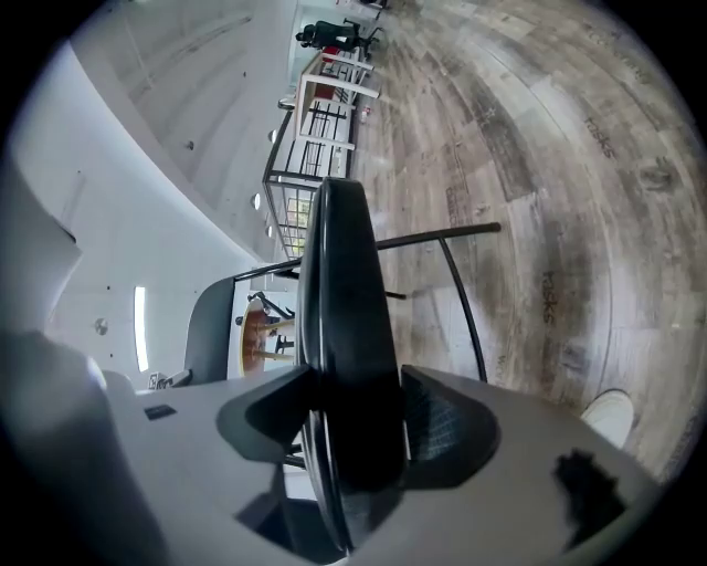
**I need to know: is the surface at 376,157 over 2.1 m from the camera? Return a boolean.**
false

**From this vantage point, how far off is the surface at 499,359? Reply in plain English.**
The surface at 499,359 lies at roughly 29.7 cm from the camera.

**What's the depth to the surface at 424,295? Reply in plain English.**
From the lens, the surface at 424,295 is about 57.9 cm away.

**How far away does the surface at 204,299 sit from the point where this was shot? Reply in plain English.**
From the viewpoint of this photo, the surface at 204,299 is 40.0 cm away.

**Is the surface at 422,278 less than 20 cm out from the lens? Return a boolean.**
false

